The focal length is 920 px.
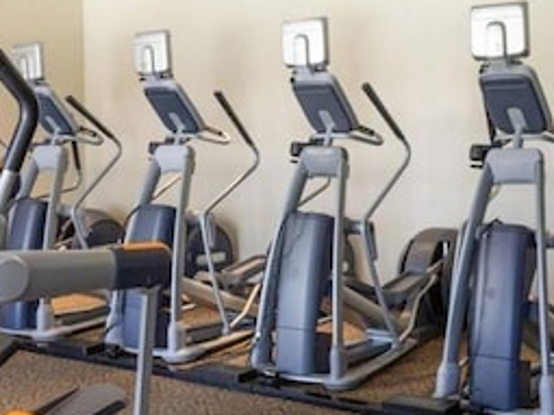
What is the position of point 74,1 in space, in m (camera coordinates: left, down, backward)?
(1.86, -1.94, -8.84)

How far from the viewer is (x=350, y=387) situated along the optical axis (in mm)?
4895

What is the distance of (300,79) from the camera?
5071mm

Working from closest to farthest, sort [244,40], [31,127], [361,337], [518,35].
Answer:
1. [31,127]
2. [518,35]
3. [361,337]
4. [244,40]

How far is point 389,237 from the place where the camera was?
22.7ft

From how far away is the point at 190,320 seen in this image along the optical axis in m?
6.70

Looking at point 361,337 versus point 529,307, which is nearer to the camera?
point 529,307

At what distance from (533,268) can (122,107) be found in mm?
5271

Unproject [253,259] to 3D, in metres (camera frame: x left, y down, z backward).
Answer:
(0.16, 0.36, -6.72)

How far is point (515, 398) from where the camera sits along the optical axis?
4204 millimetres

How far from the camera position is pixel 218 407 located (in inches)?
188

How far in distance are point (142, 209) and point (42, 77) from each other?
1253 mm

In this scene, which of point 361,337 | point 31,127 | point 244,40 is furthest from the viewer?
point 244,40

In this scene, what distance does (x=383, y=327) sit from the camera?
552 centimetres

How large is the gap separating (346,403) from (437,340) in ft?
4.76

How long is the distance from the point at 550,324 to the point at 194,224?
136 inches

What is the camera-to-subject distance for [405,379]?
5.10 metres

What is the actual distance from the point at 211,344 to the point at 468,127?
2296mm

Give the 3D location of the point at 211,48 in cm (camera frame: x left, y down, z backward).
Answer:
(54, -135, -790)

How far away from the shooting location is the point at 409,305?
18.8 feet

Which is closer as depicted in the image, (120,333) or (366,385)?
(366,385)

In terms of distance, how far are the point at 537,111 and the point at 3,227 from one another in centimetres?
261

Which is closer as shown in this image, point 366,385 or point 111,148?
point 366,385
